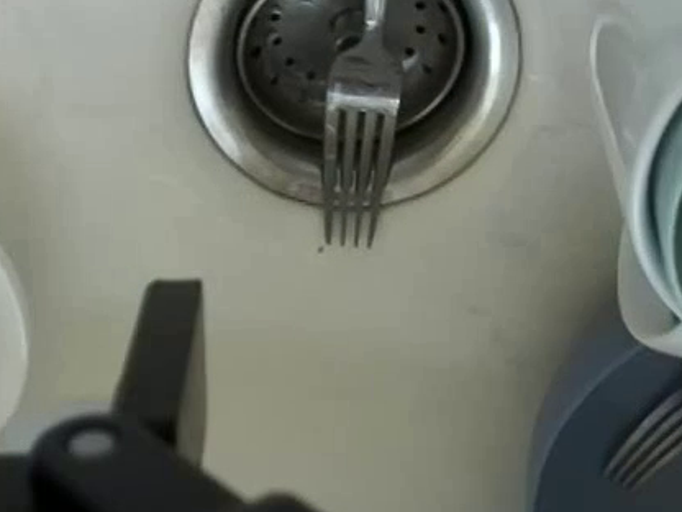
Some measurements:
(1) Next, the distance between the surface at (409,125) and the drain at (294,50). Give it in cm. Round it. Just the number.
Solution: 5
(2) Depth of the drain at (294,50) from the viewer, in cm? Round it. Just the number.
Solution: 40
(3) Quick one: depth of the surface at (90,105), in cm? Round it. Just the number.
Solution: 41
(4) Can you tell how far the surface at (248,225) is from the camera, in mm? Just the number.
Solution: 436
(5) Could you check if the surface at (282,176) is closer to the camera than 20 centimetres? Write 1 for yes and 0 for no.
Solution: 0
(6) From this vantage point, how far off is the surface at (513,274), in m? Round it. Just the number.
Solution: 0.45
